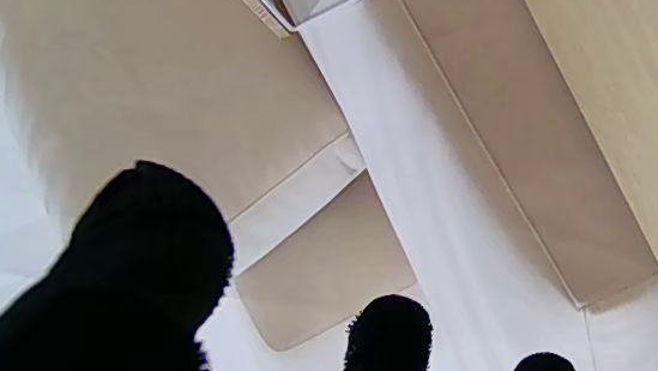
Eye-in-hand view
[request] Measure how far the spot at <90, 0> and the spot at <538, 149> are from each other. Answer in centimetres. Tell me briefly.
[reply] Taking depth into account, the spot at <90, 0> and the spot at <538, 149> are 35.4 cm apart.
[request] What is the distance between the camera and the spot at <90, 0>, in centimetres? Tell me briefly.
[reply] The spot at <90, 0> lies at roughly 53.6 cm from the camera.
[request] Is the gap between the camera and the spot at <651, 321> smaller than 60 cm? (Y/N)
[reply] Y
